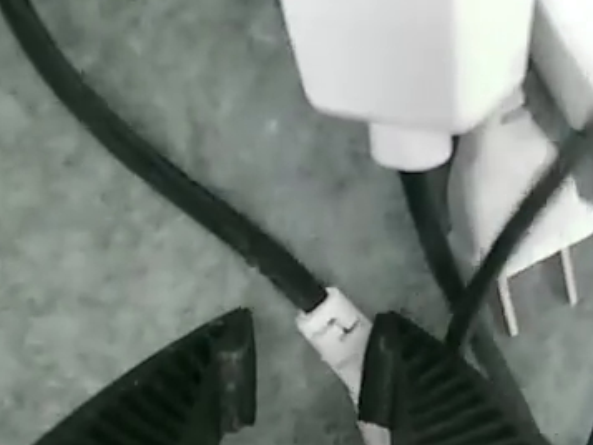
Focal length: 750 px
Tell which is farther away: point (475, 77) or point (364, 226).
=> point (364, 226)
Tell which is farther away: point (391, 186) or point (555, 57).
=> point (391, 186)
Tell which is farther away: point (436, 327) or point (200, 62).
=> point (436, 327)
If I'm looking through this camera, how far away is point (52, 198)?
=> Looks like 11.5 centimeters.
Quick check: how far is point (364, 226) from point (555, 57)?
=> roughly 4.5 centimeters
